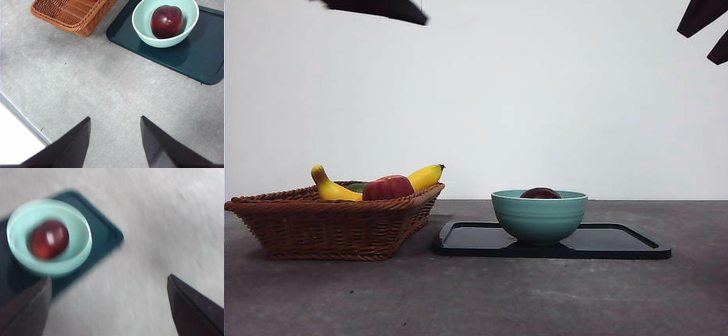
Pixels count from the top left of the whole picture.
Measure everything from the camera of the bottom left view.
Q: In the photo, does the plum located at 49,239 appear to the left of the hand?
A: yes
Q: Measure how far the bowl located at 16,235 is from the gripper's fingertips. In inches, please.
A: 11.2 in
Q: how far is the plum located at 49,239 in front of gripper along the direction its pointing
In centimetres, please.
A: 21.7 cm
